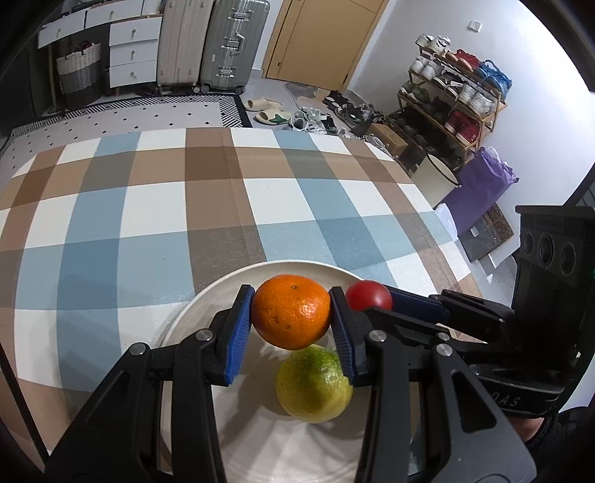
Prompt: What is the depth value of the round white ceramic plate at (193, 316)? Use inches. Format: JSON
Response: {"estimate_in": 5.0}

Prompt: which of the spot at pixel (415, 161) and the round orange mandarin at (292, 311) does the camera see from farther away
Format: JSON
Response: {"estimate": "spot at pixel (415, 161)"}

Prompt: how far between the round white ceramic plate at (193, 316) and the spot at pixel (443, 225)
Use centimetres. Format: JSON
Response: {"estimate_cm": 39.3}

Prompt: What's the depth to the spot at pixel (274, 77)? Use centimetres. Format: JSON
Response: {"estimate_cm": 179.4}

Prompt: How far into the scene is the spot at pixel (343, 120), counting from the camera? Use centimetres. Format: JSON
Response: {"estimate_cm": 154.5}

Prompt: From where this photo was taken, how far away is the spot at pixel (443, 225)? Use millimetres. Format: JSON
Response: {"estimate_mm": 337}

